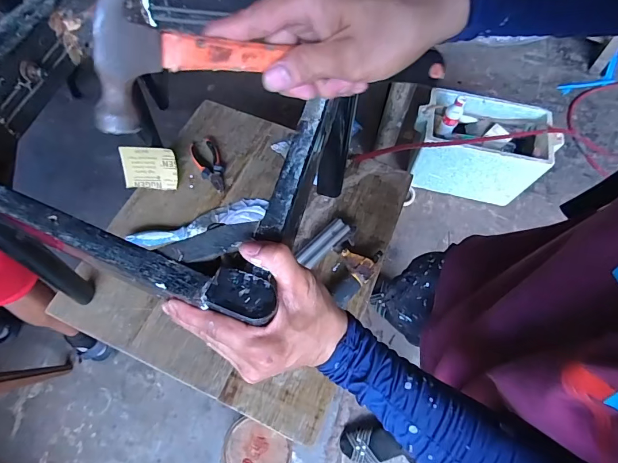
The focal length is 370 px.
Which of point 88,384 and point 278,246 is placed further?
point 88,384

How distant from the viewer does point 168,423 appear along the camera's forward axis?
1.038 m

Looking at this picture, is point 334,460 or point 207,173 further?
point 334,460

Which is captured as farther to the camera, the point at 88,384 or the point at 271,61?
the point at 88,384

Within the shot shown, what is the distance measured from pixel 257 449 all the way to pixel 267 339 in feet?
2.364

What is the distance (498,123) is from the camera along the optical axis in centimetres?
130.7

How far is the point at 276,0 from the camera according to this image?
9.23 inches

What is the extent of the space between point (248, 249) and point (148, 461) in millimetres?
1014

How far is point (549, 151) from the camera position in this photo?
3.966ft

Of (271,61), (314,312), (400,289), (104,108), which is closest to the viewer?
(104,108)

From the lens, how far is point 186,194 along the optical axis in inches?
32.35

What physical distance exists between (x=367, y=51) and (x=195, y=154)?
675 mm

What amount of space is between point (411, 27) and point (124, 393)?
1.195 metres

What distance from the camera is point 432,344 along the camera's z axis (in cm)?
56.4

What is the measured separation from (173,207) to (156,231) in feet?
0.275

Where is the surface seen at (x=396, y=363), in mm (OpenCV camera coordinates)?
(74, 113, 320)

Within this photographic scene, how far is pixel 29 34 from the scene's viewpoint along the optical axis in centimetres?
42.1

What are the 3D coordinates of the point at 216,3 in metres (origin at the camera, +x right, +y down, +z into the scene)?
(-0.119, -0.291, 0.469)

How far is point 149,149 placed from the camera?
77.8 cm

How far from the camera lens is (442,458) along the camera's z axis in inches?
11.47

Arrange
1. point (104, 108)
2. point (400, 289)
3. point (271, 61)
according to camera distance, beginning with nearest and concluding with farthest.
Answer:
point (104, 108), point (271, 61), point (400, 289)

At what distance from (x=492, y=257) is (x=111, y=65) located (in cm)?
52.7

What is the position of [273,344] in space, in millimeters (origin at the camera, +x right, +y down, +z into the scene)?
(-28, 86, 281)
